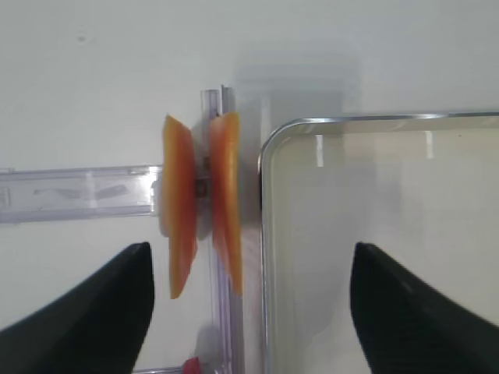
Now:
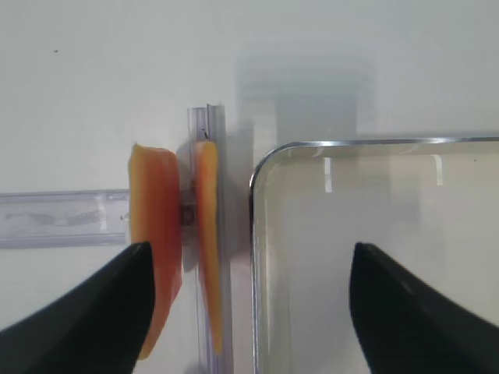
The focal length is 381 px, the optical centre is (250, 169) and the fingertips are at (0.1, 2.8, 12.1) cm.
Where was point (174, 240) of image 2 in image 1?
[192, 210]
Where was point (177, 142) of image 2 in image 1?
[191, 122]
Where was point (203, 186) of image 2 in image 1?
[225, 156]
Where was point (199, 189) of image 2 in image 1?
[218, 161]
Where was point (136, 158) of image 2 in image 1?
[169, 128]
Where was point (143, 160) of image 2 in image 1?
[175, 130]
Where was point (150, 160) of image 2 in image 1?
[179, 131]
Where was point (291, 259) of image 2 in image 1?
[295, 228]
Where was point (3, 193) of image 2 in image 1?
[31, 170]
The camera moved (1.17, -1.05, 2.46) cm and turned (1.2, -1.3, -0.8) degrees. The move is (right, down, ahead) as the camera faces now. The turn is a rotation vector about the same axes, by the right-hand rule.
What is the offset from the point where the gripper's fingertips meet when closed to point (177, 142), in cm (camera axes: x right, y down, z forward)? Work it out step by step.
Match in image 1: (191, 122)
Lens distortion: small
Without the rotation = (191, 122) rotated by (-1.2, 1.3, 0.8) degrees = (201, 129)
Disparity in x = 201 - 177 = 24 px
Pixels from centre = 201 - 250 = -49 px
Depth = (focal length · move right - pixels from centre · move ahead) / disparity = (381 · 1.17 - (-49) · 2.46) / 24 = (445.77 - (-120.54)) / 24 = 566.31 / 24 = 23.6 cm
Right of the camera = (x - centre x) · depth / focal length = (177 - 250) · 23.6 / 381 = -4.5 cm
Down from the camera = (y - centre y) · depth / focal length = (142 - 169) · 23.6 / 381 = -1.7 cm
From the fingertips = (right, down, depth) - fingertips = (-4.5, -1.7, 23.6) - (0.1, 2.8, 12.1) = (-4.6, -4.5, 11.5) cm
If I closed now, would that point be between the fingertips? no
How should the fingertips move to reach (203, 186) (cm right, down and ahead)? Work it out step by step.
Match in image 1: (225, 156)
Lens distortion: small
Without the rotation = (225, 156) rotated by (-1.2, 1.3, 0.8) degrees = (234, 164)
Disparity in x = 234 - 203 = 31 px
Pixels from centre = 234 - 250 = -16 px
Depth = (focal length · move right - pixels from centre · move ahead) / disparity = (381 · 1.17 - (-16) · 2.46) / 31 = (445.77 - (-39.36)) / 31 = 485.13 / 31 = 15.6 cm
Right of the camera = (x - centre x) · depth / focal length = (203 - 250) · 15.6 / 381 = -1.9 cm
Down from the camera = (y - centre y) · depth / focal length = (186 - 169) · 15.6 / 381 = 0.7 cm
From the fingertips = (right, down, depth) - fingertips = (-1.9, 0.7, 15.6) - (0.1, 2.8, 12.1) = (-2.0, -2.1, 3.5) cm
If I closed now, would that point be between the fingertips? no
